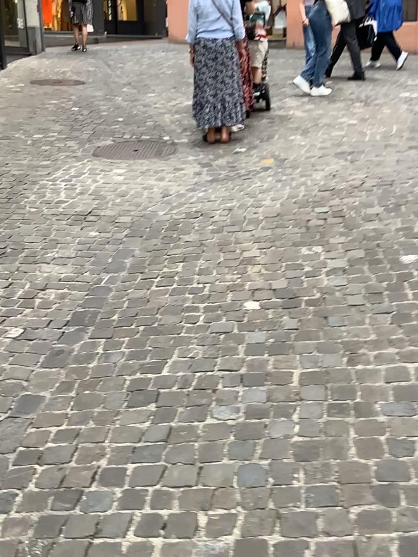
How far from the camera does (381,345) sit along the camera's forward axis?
271cm

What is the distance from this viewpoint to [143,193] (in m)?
4.89

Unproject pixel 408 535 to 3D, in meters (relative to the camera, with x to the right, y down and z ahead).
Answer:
(0.50, 0.65, 1.83)

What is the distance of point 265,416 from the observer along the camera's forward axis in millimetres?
2390

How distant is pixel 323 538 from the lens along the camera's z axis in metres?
1.87

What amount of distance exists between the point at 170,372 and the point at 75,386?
348mm

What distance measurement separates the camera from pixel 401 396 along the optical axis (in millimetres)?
2394

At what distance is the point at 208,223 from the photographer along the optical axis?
13.9ft

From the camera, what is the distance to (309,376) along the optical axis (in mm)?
2584

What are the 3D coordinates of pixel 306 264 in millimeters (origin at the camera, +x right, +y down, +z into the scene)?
(475, -69, 3515)

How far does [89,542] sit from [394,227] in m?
2.48

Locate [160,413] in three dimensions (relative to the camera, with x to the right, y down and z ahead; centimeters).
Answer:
(-16, 45, 248)

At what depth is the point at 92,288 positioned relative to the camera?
3.54m

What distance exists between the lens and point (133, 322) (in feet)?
10.4
